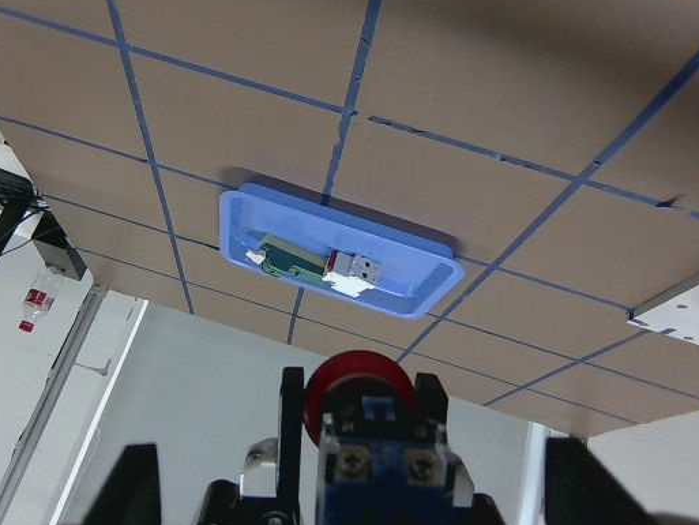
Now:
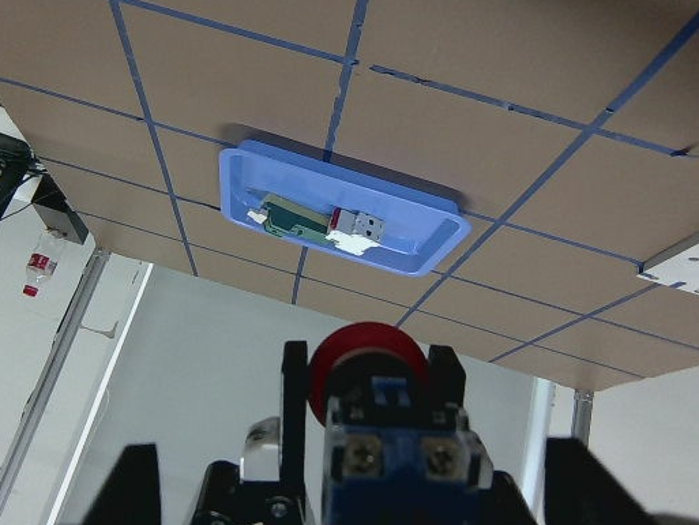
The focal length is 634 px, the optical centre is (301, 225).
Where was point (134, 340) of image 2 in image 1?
[127, 378]
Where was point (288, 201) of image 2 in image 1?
[286, 242]
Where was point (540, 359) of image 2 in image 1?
[534, 403]
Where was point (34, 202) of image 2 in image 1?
[34, 238]
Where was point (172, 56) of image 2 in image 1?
[178, 103]
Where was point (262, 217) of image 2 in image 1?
[260, 258]
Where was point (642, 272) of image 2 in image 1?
[632, 318]
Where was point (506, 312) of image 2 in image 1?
[500, 356]
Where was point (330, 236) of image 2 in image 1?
[326, 277]
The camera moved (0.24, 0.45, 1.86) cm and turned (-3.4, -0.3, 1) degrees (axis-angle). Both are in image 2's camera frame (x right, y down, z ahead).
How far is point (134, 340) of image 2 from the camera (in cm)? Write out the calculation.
Match in image 1: (127, 378)
Lens distortion: small
Without the rotation = (127, 378) rotated by (3.4, 0.3, -1) degrees = (135, 341)
Disparity in x = 135 - 134 = 1 px, too small to triangulate
Depth ≈ 264.6 cm
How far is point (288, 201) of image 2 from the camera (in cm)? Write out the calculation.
Match in image 1: (286, 242)
Lens distortion: small
Without the rotation = (286, 242) rotated by (3.4, 0.3, -1) degrees = (289, 205)
Disparity in y = 205 - 201 = 4 px, too small to triangulate
Depth ≈ 93.6 cm
